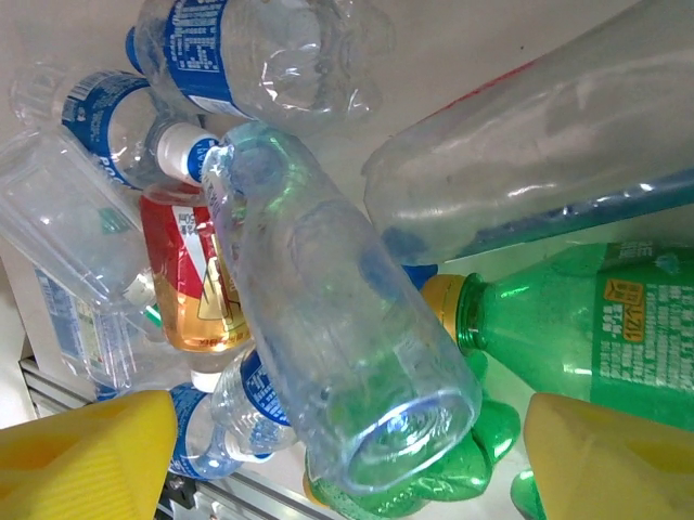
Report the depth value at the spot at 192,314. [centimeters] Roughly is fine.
23 cm
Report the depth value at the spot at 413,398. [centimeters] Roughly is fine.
10 cm
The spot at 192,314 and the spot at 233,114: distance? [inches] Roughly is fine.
4 in
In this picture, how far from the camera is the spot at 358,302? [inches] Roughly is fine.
5 in
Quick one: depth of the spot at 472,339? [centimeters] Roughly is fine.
15 cm
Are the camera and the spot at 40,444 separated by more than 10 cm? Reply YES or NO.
NO
